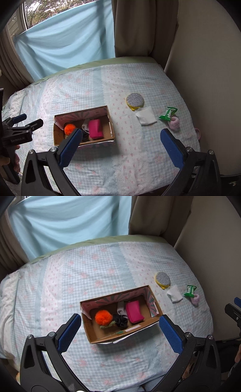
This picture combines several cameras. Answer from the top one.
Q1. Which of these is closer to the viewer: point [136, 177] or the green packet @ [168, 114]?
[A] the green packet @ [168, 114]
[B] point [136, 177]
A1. B

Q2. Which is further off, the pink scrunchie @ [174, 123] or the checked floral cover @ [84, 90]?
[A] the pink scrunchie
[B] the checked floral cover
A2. B

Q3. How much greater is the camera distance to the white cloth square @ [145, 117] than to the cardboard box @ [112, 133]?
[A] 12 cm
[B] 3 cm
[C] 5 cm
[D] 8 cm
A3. A

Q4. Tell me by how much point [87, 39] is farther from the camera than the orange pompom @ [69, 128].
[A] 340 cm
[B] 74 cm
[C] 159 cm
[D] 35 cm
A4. D

